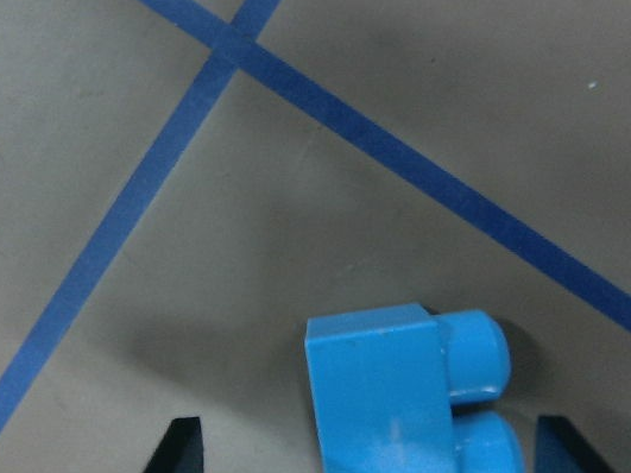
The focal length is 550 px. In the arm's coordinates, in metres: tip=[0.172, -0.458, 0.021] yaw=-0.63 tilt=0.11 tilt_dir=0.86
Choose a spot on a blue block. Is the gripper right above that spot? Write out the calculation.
Blue block: pixel (391, 370)
Spot straight below the gripper: (372, 428)
Offset right in the picture ≈ 0.004 m
Offset up in the picture ≈ 0.019 m
Picture right, in the arm's axes = (cos(yaw), sin(yaw)) = (cos(-0.63), sin(-0.63)) = (0.808, -0.589)
Picture up, in the arm's axes = (-sin(yaw), cos(yaw)) = (0.589, 0.808)
Move = offset right * picture right + offset up * picture up = 0.004 * (0.808, -0.589) + 0.019 * (0.589, 0.808) = (0.014, 0.013) m
Target = tip + move = (0.172, -0.458) + (0.014, 0.013) = (0.186, -0.445) m
Length of the move = sqrt(0.014^2 + 0.013^2) = 0.019 m
Lined up (within 0.02 m)? 0.019 < 0.02, so yes
